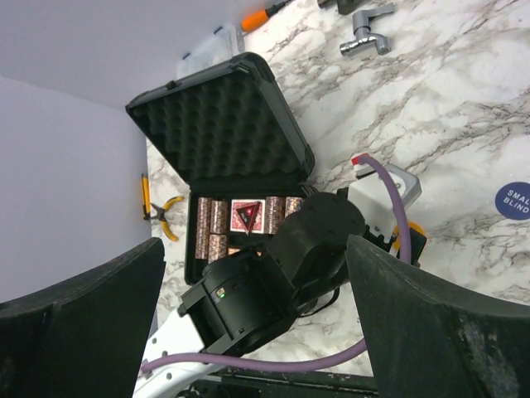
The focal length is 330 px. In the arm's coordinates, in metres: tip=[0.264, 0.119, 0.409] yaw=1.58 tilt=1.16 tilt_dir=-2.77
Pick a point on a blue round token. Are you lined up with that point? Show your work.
Blue round token: at (512, 199)
Where the gripper would land, going straight down: (413, 247)
Offset right in the picture ≈ 0.082 m
Offset up in the picture ≈ 0.058 m
Picture right, in the arm's axes = (cos(yaw), sin(yaw)) = (cos(1.58), sin(1.58)) = (-0.009, 1.000)
Picture up, in the arm's axes = (-sin(yaw), cos(yaw)) = (-1.000, -0.009)
Move = offset right × picture right + offset up × picture up = 0.082 × (-0.009, 1.000) + 0.058 × (-1.000, -0.009) = (-0.059, 0.081) m
Target = tip + move = (0.264, 0.119) + (-0.059, 0.081) = (0.205, 0.200) m
Length of the move = √((-0.059)² + 0.081²) = 0.100 m
Lined up (within 0.02 m)? 0.100 ≥ 0.02, so no
